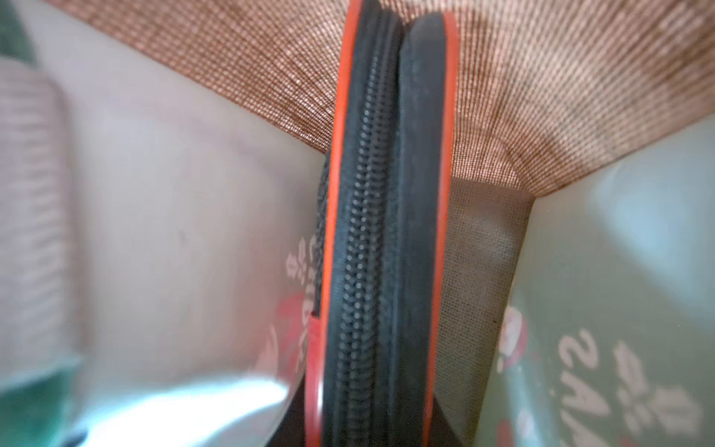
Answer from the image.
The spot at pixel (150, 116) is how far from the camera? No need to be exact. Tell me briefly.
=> 0.07 m from the camera.
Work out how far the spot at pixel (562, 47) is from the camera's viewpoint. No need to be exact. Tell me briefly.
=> Maybe 0.06 m.
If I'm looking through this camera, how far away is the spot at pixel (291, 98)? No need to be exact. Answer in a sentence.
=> It's 0.09 m away.
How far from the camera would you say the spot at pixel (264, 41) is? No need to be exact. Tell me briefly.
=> About 0.07 m from the camera.
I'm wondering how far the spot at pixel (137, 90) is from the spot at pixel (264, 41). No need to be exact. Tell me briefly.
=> roughly 0.04 m
